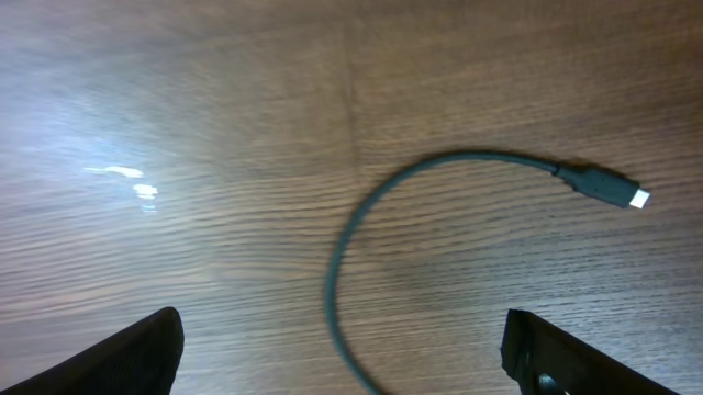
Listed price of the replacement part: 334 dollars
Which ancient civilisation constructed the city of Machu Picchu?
The Inca civilisation
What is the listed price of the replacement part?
The listed price of the replacement part is 334 dollars.
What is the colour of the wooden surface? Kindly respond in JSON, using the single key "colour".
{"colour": "brown"}
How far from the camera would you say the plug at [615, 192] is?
15.1 cm
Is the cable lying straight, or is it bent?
Bent in a curve
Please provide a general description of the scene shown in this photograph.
A dark cable with a connector at its end lies on a brown wooden surface with visible grain. Two black gripper fingers appear at the lower edge of the view, one on each side. Bright light reflects off the left part of the surface.
